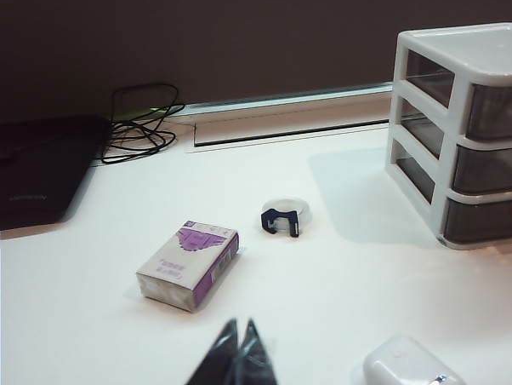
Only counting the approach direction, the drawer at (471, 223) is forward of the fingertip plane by 8.1 inches.
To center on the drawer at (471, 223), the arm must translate right.
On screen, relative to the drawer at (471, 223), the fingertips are lower.
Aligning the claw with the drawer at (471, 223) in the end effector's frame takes 6.7 inches right and 4.4 inches down.
